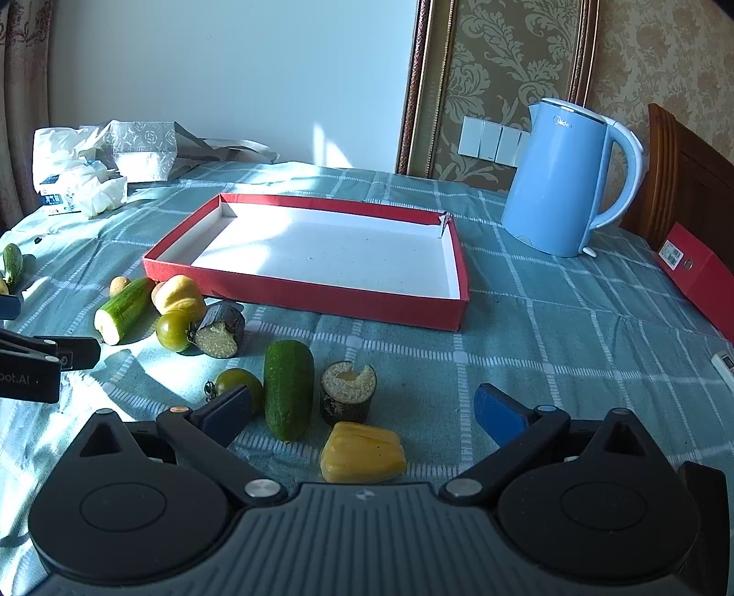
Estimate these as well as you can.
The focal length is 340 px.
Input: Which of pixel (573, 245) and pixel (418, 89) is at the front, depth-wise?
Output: pixel (573, 245)
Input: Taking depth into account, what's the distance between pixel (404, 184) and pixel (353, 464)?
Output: around 55.7cm
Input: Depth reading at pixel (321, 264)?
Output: around 36.4cm
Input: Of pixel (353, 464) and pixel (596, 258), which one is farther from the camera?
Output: pixel (596, 258)
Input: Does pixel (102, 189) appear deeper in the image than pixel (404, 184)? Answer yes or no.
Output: no
